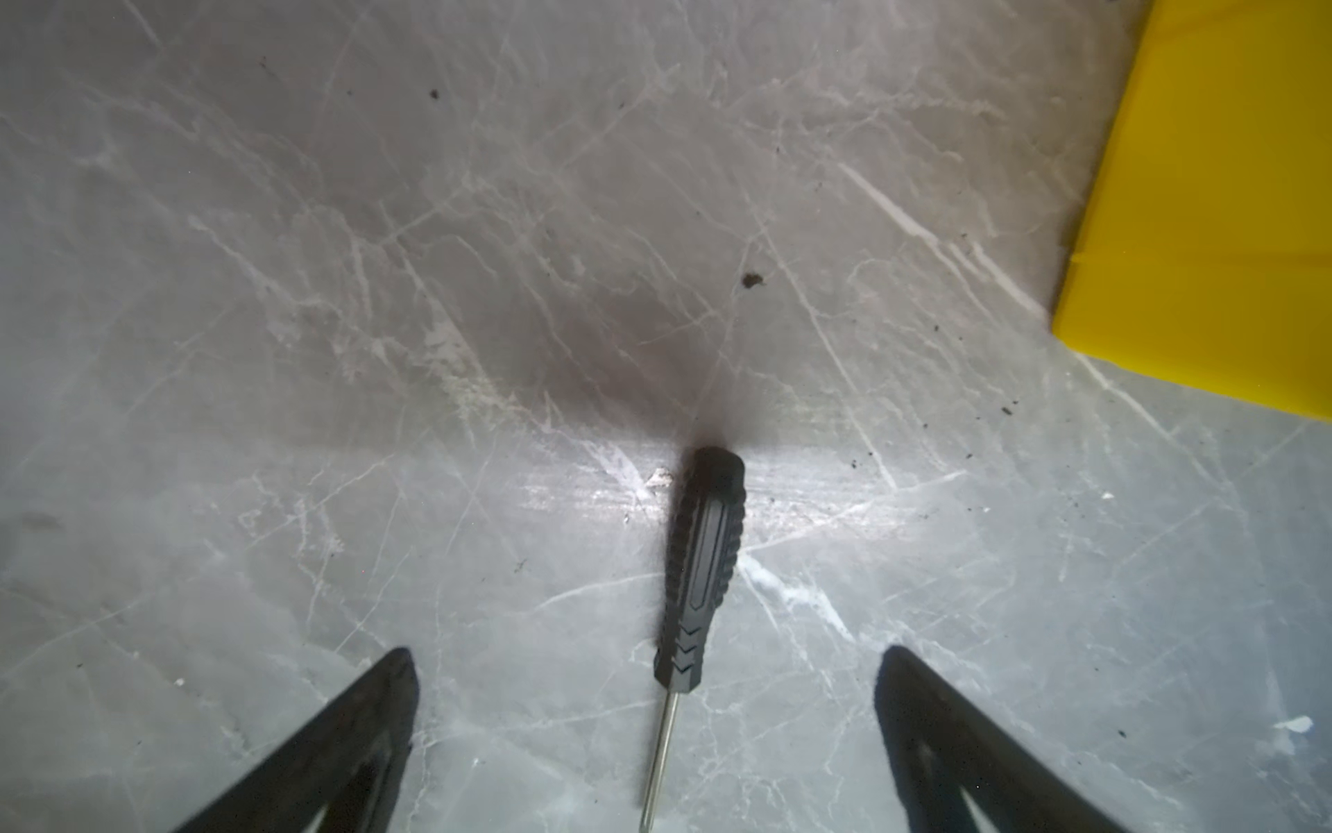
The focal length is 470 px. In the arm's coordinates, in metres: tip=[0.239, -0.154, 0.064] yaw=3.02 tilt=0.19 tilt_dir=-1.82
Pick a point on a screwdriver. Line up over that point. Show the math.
Screwdriver: at (710, 518)
Going straight down, the gripper lands at: (653, 532)
Error right in the image ≈ 0.016 m
Error up in the image ≈ 0.013 m
Image right, in the arm's axes = (cos(yaw), sin(yaw)) = (cos(3.02), sin(3.02)) = (-0.993, 0.121)
Image up, in the arm's axes = (-sin(yaw), cos(yaw)) = (-0.121, -0.993)
Move = error right × image right + error up × image up = 0.016 × (-0.993, 0.121) + 0.013 × (-0.121, -0.993) = (-0.017, -0.011) m
New position = tip + move = (0.239, -0.154) + (-0.017, -0.011) = (0.222, -0.165) m
Distance to move = √((-0.017)² + (-0.011)²) = 0.02025 m
Lined up to begin with (within 0.02 m)? 0.02025 ≥ 0.02, so no
